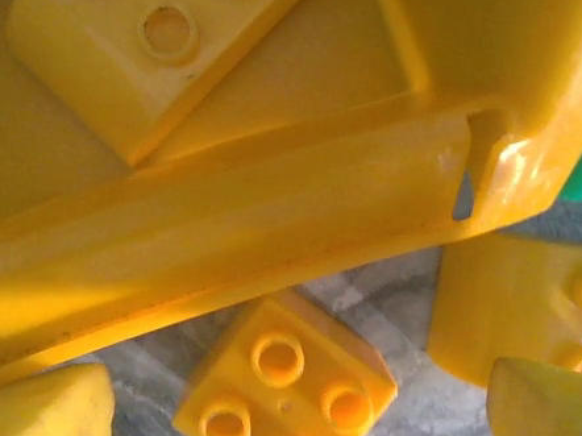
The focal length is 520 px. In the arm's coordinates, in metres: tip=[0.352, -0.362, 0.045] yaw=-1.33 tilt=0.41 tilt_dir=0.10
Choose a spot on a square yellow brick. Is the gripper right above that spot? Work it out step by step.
Square yellow brick: pixel (291, 389)
Where the gripper would land: (297, 385)
Error right in the picture: about -0.001 m
Error up in the picture: about -0.001 m
Picture right, in the arm's axes = (cos(yaw), sin(yaw)) = (cos(-1.33), sin(-1.33)) = (0.238, -0.971)
Picture up, in the arm's axes = (-sin(yaw), cos(yaw)) = (0.971, 0.238)
Move = error right * picture right + error up * picture up = -0.001 * (0.238, -0.971) + (-0.001) * (0.971, 0.238) = (-0.001, 0.001) m
Goal = tip + move = (0.352, -0.362) + (-0.001, 0.001) = (0.351, -0.361) m
Distance to move = sqrt((-0.001)^2 + 0.001^2) = 0.001 m
Lined up (within 0.02 m)? 0.001 < 0.02, so yes
